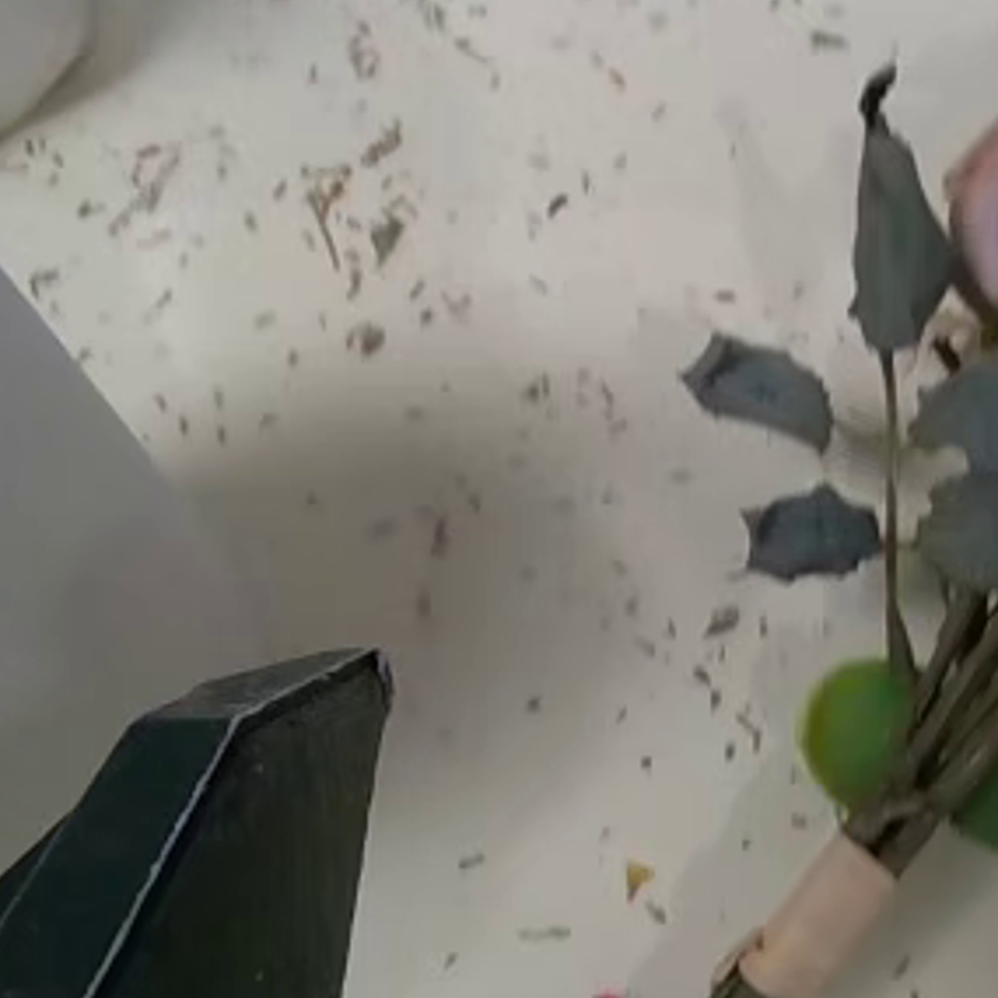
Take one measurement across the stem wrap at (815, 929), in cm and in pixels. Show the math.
Physical size ~ 2.6 cm
Edge pixels: (763, 996), (871, 858)
Size in pixels = sqrt((871 - 763)**2 + (996 - 858)**2) = 175 px
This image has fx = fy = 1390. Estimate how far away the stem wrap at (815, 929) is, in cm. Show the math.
Depth = focal length * physical size / size in pixels = 1390 * 2.6 / 175 = 20.7 cm
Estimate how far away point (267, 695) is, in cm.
8.6
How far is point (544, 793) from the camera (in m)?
0.235
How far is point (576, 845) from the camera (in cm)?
23.0
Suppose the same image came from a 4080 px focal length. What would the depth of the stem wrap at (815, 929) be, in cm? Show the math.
Depth = focal length * physical size / size in pixels = 4080 * 2.6 / 175 = 60.6 cm
